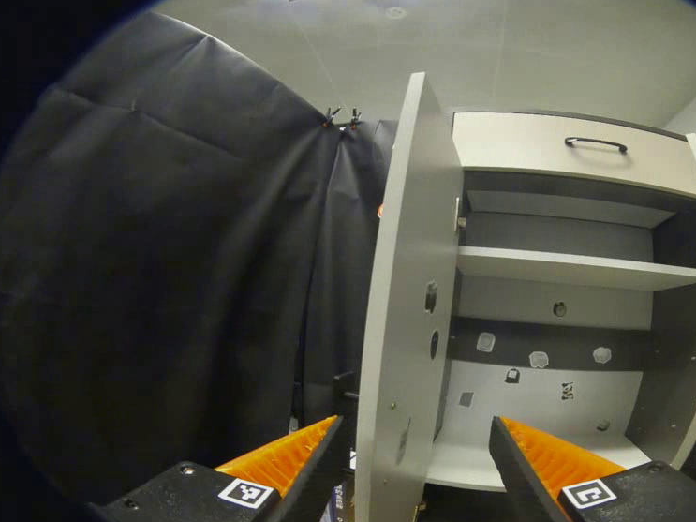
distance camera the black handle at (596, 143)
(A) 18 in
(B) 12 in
(B)
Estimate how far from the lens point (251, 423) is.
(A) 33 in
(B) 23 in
(B)
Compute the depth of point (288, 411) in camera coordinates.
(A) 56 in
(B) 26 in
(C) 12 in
(B)
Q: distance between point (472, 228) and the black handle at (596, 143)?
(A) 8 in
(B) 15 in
(B)
